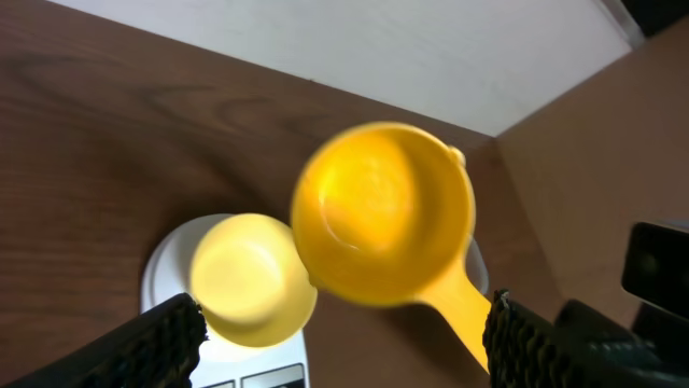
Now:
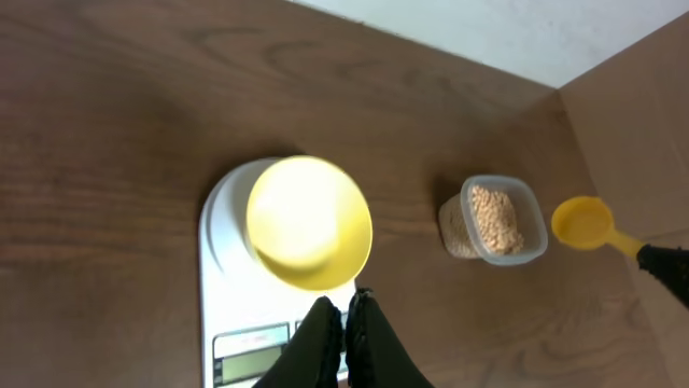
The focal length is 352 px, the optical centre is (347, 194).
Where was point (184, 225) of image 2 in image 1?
[127, 282]
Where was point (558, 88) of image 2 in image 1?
[494, 137]
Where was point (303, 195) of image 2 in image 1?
[250, 249]
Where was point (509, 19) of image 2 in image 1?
[446, 79]
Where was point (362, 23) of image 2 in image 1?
[312, 79]
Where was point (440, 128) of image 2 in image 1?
hidden
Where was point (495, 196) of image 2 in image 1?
hidden
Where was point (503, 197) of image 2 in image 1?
hidden
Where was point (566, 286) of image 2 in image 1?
hidden
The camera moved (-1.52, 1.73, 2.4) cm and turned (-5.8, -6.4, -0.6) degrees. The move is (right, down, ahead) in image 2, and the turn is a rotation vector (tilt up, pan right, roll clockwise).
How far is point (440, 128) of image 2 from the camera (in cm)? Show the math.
In image 1: hidden, so can't triangulate
Depth: about 57.8 cm
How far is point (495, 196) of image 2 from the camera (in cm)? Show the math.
In image 1: hidden, so can't triangulate
Depth: about 50.9 cm
